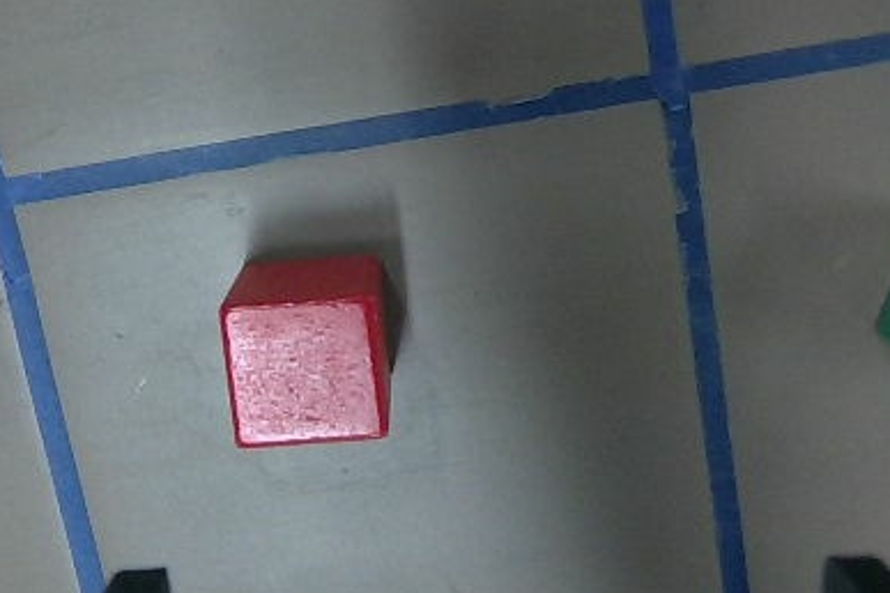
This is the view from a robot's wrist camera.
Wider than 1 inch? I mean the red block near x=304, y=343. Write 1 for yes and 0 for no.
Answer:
1
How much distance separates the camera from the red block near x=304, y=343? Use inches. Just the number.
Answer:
13.0
